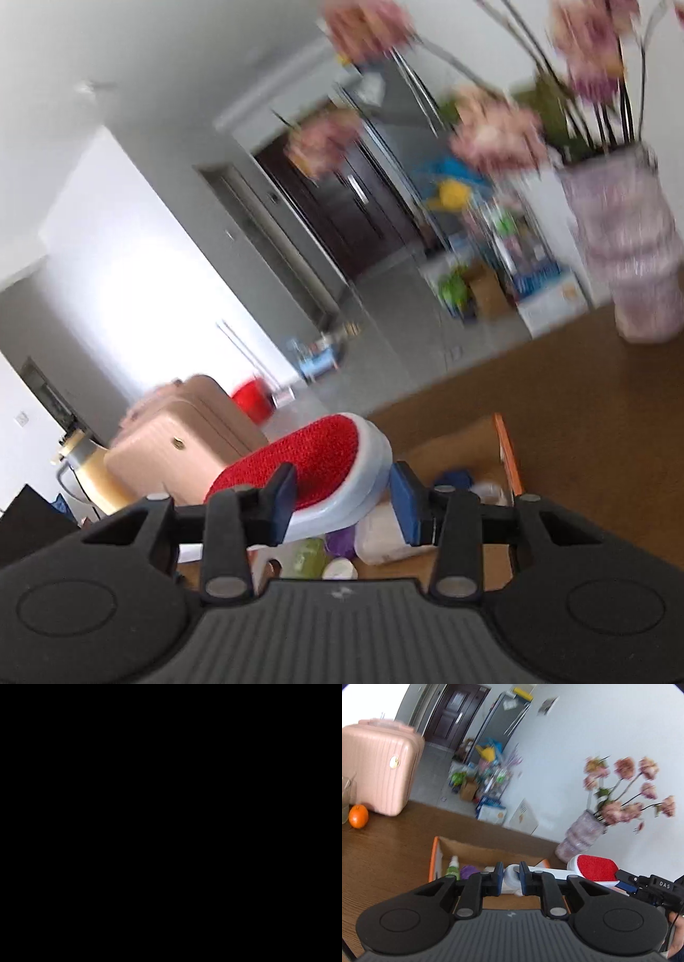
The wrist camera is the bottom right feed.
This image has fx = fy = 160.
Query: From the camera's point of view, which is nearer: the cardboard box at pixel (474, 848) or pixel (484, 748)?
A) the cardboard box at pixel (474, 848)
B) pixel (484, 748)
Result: A
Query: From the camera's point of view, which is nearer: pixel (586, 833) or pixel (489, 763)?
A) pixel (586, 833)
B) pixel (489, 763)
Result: A
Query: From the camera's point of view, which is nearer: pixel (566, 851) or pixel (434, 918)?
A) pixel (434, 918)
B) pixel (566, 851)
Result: A
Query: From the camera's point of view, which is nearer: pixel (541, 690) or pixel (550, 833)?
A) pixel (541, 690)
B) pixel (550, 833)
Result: B
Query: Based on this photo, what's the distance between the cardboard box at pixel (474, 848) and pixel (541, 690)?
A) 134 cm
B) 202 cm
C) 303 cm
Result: C
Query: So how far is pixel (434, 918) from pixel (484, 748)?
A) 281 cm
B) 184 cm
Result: A
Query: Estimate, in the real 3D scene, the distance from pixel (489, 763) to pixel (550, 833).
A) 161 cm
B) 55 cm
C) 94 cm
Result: A
